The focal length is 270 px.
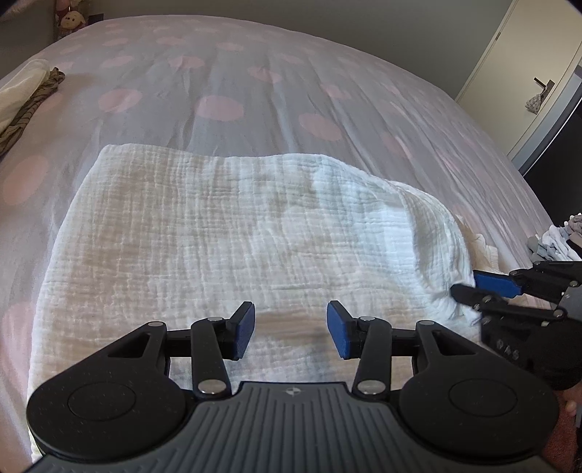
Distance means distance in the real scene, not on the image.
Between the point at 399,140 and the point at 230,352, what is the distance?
18.75 inches

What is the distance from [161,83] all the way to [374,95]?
1.573ft

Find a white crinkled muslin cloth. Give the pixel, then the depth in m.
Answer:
(236, 233), 0.210 m

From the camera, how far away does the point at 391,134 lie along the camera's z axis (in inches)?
18.06

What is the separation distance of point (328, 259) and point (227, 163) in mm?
122

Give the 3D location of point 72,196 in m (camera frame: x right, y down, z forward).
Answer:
(-0.209, -0.044, 0.194)

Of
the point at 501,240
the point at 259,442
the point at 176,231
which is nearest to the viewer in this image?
the point at 259,442

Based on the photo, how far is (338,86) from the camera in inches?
20.79

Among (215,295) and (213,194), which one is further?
(213,194)

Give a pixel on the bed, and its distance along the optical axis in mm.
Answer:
[273, 91], 410 mm

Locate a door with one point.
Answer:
(527, 66)

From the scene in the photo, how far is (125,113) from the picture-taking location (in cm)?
27.8

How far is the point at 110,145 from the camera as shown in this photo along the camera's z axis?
202mm

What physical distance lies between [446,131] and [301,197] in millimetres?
608

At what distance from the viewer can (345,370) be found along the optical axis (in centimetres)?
16.9

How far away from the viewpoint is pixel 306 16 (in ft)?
4.45

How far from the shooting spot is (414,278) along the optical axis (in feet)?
0.72

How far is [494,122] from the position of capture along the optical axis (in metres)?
1.60

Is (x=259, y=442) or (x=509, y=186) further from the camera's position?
(x=509, y=186)

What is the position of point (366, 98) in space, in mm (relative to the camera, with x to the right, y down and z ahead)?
(166, -321, 531)
